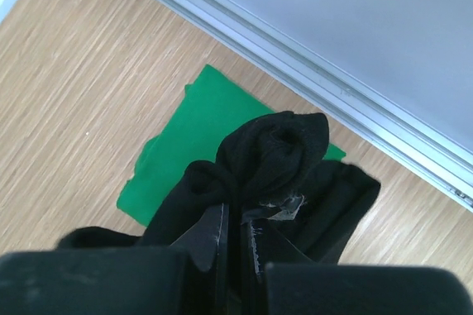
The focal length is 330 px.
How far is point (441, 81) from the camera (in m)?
0.29
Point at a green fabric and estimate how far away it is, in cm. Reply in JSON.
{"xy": [214, 107], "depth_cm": 32.8}
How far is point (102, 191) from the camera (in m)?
0.38
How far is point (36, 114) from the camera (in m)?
0.41
